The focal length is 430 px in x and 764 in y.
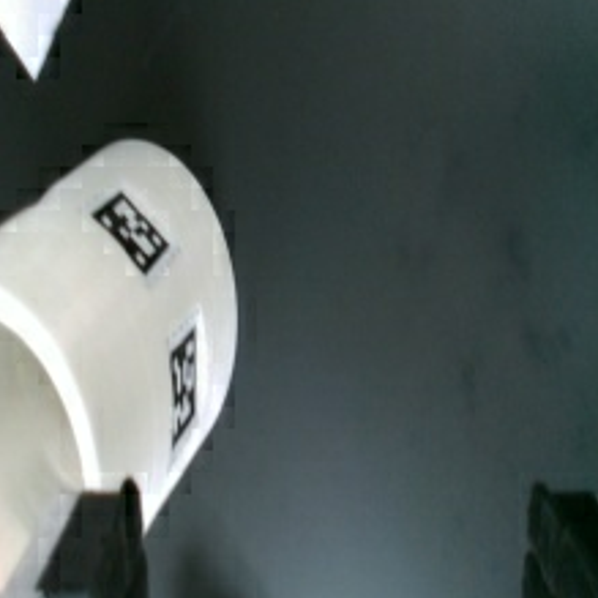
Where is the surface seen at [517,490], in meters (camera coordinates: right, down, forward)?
(0.104, 0.051, 0.206)

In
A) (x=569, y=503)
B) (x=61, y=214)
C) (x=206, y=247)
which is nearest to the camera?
(x=569, y=503)

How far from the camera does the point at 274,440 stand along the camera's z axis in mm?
208

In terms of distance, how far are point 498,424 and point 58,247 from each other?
0.185 meters

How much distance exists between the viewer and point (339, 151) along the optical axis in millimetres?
190

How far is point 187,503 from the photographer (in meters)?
0.214

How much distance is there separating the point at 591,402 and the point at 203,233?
18.2cm

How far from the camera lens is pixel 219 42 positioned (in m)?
0.186

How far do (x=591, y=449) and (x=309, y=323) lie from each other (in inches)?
5.39

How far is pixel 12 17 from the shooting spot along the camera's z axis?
187mm

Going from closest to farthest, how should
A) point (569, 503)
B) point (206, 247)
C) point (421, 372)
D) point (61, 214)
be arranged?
point (569, 503) → point (61, 214) → point (206, 247) → point (421, 372)

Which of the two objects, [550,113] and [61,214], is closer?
[61,214]

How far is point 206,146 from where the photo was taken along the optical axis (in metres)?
0.192

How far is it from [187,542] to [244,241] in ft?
0.297

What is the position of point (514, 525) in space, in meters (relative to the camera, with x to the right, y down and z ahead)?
(0.104, 0.062, 0.209)

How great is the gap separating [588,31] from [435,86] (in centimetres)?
6.5

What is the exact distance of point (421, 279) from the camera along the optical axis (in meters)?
0.195

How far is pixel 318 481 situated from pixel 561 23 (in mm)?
156

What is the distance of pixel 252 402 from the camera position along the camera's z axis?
0.206 meters

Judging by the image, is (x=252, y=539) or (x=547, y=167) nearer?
(x=547, y=167)

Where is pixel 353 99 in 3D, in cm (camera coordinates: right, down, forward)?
(2.4, -4.9, 18.7)

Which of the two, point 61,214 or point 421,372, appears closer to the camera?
point 61,214

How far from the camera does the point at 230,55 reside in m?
0.187
